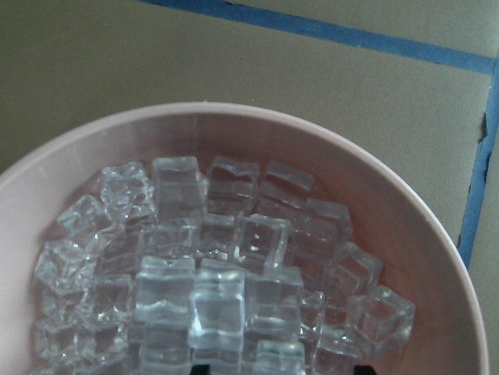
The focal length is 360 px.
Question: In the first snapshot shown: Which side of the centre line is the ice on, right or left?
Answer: right

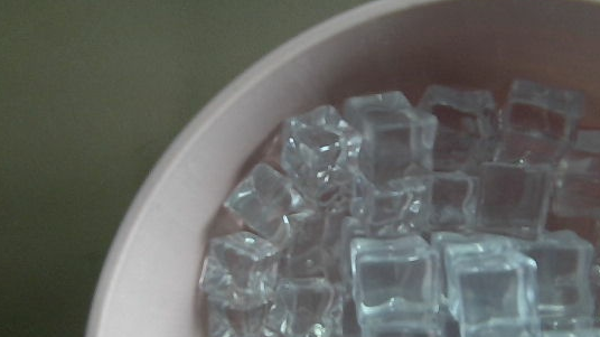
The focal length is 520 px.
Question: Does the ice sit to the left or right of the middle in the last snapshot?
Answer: right

